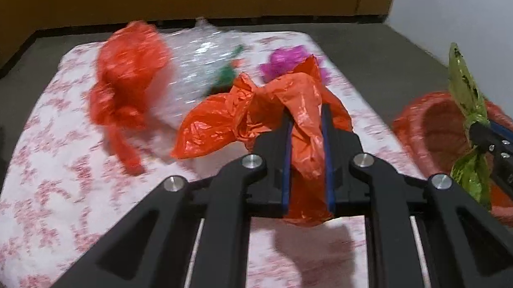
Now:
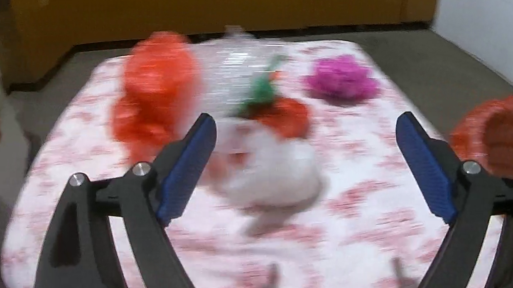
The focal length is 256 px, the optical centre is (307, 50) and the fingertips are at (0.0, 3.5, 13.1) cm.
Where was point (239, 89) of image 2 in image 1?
[205, 75]
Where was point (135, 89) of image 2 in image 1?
[112, 75]
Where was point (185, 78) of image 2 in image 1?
[159, 65]
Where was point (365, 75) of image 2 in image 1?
[315, 64]
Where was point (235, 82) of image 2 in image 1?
[202, 69]
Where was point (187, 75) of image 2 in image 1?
[160, 63]
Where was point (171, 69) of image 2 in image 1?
[146, 57]
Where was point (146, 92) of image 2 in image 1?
[124, 79]
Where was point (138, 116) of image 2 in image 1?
[113, 101]
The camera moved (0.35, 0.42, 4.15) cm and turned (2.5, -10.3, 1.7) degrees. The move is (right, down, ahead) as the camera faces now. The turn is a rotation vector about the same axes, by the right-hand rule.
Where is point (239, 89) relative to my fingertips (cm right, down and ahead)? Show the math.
In image 1: (205, 75)
Lens distortion: too large to triangulate
Estimated depth ≈ 21.7 cm
Right of the camera ≈ -6.0 cm
Down from the camera ≈ 3.4 cm
From the fingertips = (right, down, depth) - fingertips = (-6.0, 3.4, 21.7) - (0.0, 3.5, 13.1) = (-6.0, -0.1, 8.6) cm
Between the fingers? no
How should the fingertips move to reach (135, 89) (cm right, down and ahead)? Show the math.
In image 1: (112, 75)
Lens distortion: too large to triangulate
Estimated depth ≈ 21.0 cm
Right of the camera ≈ -17.1 cm
Down from the camera ≈ 3.9 cm
From the fingertips = (right, down, depth) - fingertips = (-17.1, 3.9, 21.0) - (0.0, 3.5, 13.1) = (-17.1, 0.4, 7.9) cm
Between the fingers? no
